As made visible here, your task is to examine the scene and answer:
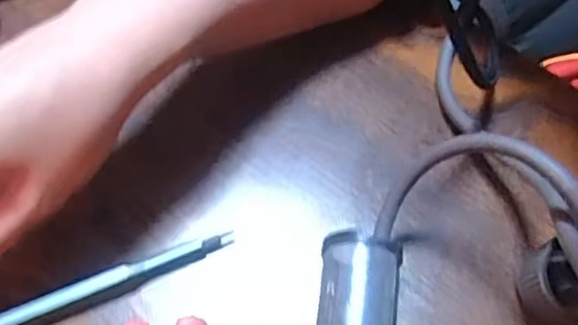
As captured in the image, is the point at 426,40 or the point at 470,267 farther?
the point at 426,40

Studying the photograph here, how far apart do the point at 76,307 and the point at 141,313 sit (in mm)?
28

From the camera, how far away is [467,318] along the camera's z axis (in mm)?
280

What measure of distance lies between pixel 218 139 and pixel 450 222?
0.116 m

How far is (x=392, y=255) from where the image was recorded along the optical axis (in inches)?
10.40

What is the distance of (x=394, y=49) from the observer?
13.82 inches

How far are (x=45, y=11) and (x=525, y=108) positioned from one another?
26.1 cm

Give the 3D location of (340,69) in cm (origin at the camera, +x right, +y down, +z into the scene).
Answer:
(2.6, -4.7, 34.5)

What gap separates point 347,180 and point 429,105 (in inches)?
2.30

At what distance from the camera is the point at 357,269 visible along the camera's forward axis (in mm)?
261

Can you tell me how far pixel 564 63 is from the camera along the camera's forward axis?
0.545 meters

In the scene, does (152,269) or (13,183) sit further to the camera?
(152,269)

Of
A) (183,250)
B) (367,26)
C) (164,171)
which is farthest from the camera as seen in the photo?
(367,26)

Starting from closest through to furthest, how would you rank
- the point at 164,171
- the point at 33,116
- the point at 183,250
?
1. the point at 33,116
2. the point at 183,250
3. the point at 164,171

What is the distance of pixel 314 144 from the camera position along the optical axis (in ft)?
1.053

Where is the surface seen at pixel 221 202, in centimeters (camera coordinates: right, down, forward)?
(-3.2, 1.9, 31.4)

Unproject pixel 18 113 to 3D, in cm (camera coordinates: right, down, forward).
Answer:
(-9.4, -1.7, 22.9)

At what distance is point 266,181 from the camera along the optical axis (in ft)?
1.037

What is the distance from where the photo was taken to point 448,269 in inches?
11.55

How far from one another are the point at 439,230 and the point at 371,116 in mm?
65

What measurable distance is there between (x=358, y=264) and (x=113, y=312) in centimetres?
10.7

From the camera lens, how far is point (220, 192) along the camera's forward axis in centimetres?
31.4

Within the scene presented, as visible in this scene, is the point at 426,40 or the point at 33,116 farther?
the point at 426,40
